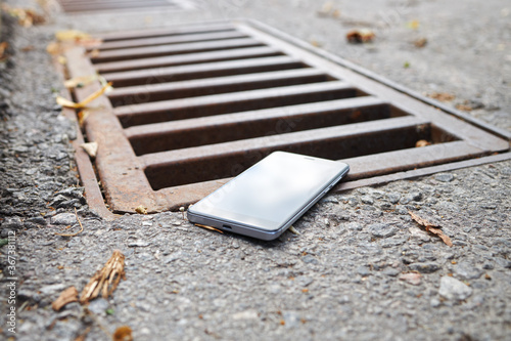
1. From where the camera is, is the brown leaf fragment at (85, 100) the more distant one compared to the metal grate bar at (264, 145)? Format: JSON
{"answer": true}
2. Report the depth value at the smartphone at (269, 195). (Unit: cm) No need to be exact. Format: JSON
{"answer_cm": 57}
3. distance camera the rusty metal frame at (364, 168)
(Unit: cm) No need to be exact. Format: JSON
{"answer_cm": 64}
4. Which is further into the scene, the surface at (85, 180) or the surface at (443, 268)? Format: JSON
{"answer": "surface at (85, 180)"}
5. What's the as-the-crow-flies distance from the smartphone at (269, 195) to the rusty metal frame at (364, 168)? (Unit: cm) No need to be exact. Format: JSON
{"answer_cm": 11}
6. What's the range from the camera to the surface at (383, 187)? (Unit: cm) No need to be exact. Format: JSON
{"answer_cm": 62}
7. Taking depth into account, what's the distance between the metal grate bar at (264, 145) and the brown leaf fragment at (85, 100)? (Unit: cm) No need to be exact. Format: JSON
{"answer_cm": 25}
